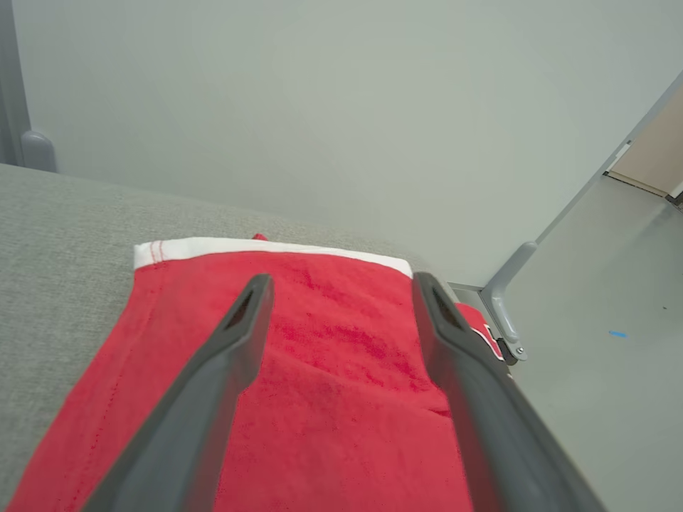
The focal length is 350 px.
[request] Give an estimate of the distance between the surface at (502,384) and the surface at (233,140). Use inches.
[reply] Straight line: 21.7 in.
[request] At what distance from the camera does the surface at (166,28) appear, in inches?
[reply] It's roughly 16.9 in from the lens.
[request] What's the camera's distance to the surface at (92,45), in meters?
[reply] The depth is 0.429 m.
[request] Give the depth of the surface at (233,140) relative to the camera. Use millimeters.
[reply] Approximately 542 mm.
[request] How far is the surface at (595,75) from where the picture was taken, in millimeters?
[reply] The depth is 550 mm.
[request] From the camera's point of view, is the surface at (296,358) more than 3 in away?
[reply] Yes
